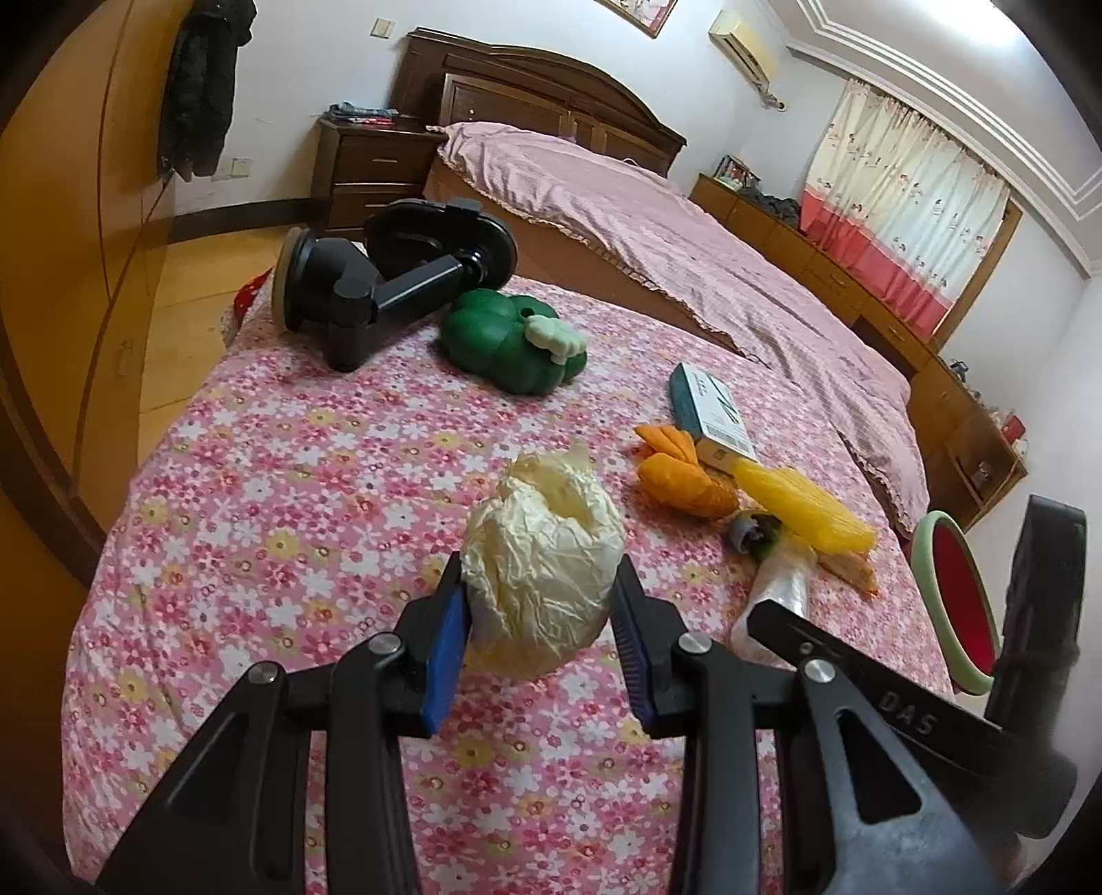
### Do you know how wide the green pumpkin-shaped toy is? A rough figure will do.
9 centimetres

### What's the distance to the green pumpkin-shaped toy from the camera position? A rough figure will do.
23 centimetres

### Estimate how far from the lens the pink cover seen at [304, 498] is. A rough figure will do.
15 centimetres

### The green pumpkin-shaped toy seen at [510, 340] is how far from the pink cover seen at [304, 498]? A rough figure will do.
14 centimetres

